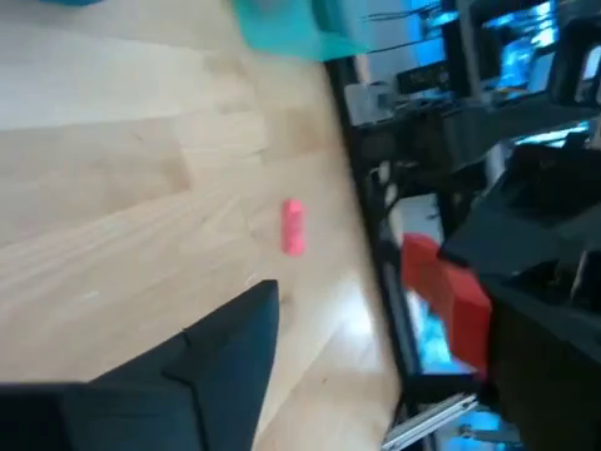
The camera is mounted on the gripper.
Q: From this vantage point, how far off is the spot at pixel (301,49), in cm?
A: 39.4 centimetres.
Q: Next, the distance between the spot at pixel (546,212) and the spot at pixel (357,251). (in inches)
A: 14.9 inches.
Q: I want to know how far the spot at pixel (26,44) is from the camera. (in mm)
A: 203 millimetres.
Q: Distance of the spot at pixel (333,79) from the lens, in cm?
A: 50.8 centimetres.
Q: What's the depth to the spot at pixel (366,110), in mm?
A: 536 millimetres.
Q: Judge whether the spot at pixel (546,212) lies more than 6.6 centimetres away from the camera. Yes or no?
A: Yes.
